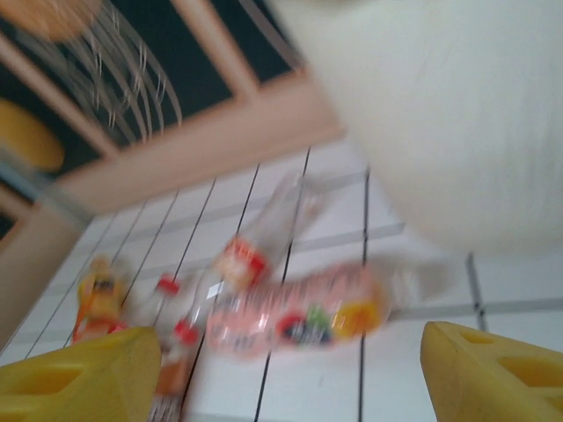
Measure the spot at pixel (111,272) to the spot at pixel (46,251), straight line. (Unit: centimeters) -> 36.9 centimeters
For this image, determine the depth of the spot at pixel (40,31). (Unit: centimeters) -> 54.1 centimeters
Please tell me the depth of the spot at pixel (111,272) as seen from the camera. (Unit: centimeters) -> 57.3 centimeters
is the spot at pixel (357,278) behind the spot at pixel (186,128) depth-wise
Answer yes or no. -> no
